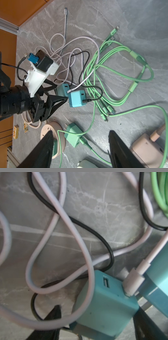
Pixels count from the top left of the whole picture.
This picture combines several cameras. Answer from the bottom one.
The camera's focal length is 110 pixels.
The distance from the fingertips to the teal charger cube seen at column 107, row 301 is 3 centimetres.
